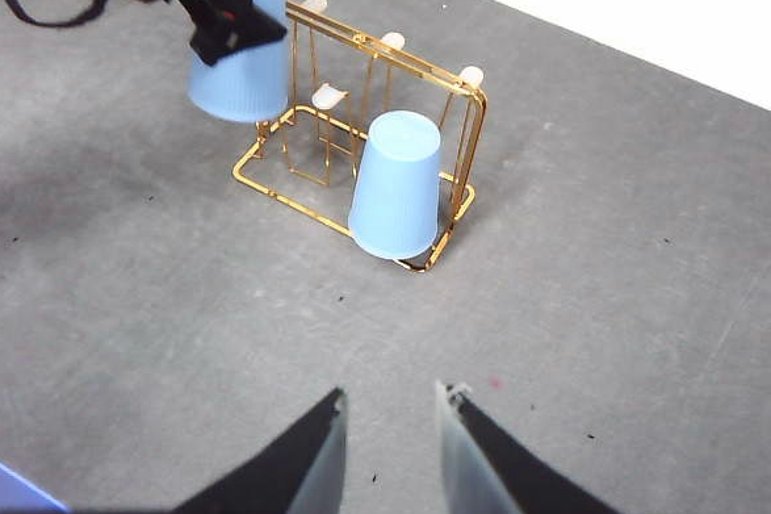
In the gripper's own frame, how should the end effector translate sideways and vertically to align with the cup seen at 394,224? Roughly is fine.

6 mm left / 56 mm down

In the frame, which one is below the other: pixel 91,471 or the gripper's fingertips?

pixel 91,471

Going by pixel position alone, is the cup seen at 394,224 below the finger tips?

no

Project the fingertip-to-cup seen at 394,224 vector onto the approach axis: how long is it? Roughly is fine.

360 mm

